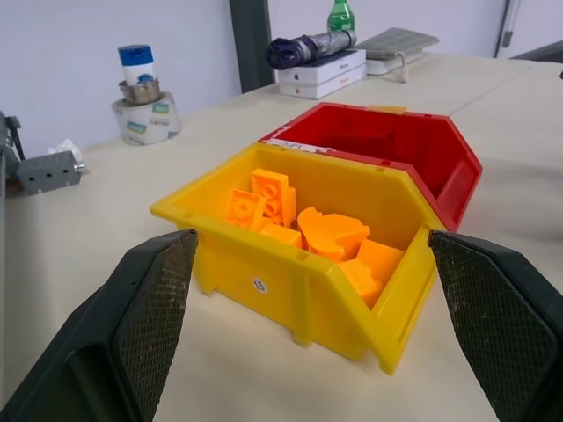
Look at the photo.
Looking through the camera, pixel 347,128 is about 37.0 centimetres away.
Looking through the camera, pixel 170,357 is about 8.0 centimetres away.
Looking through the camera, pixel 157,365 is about 7.2 centimetres away.
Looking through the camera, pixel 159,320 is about 7.4 centimetres away.
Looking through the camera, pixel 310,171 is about 28.0 centimetres away.
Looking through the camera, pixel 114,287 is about 6.7 centimetres away.
